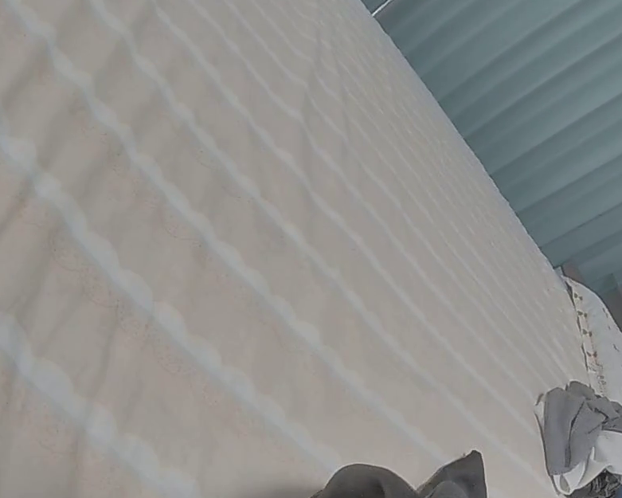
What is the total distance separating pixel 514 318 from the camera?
723 millimetres

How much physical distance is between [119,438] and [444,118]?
1226 millimetres

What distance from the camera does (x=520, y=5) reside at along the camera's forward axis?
126.3 cm

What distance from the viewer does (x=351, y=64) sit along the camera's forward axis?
0.772m

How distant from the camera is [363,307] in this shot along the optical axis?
0.394 m

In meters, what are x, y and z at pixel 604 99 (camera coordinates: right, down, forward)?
(1.056, -0.611, 1.277)

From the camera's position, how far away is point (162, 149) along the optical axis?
320mm

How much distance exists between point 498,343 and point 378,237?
28.4 cm

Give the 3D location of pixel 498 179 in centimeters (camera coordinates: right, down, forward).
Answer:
(75.3, -30.3, 158.4)

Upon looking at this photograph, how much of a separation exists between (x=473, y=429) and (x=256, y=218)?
327mm

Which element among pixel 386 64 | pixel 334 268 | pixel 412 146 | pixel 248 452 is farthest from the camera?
pixel 386 64

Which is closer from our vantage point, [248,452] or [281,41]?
[248,452]

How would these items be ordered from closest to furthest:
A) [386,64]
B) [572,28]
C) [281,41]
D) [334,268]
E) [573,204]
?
1. [334,268]
2. [281,41]
3. [386,64]
4. [572,28]
5. [573,204]

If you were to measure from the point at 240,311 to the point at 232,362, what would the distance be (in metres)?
0.041

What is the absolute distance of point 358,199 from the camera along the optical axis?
19.84 inches

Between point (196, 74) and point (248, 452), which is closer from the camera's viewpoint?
point (248, 452)

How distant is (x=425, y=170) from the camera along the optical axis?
769 millimetres

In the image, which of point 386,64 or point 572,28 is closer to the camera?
point 386,64

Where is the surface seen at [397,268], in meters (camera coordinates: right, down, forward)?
(0.101, 0.022, 0.484)

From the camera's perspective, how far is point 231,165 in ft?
1.213

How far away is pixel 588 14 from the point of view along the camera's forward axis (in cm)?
117.6

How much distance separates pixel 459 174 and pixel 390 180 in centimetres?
42.9

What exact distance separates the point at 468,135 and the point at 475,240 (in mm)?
934
